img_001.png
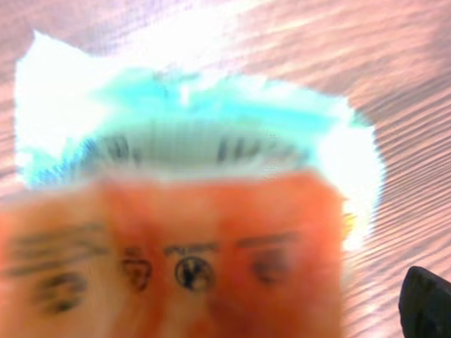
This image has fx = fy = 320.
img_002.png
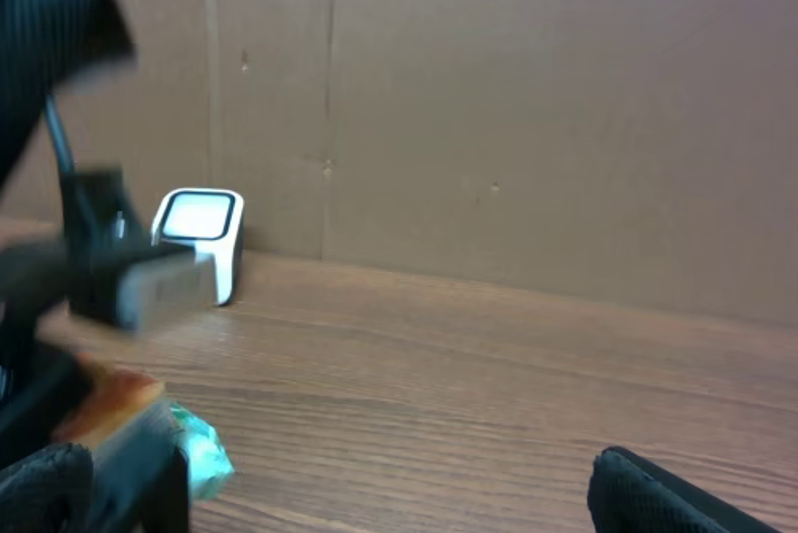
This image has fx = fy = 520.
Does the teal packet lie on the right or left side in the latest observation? Left
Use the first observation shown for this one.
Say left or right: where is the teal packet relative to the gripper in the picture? Left
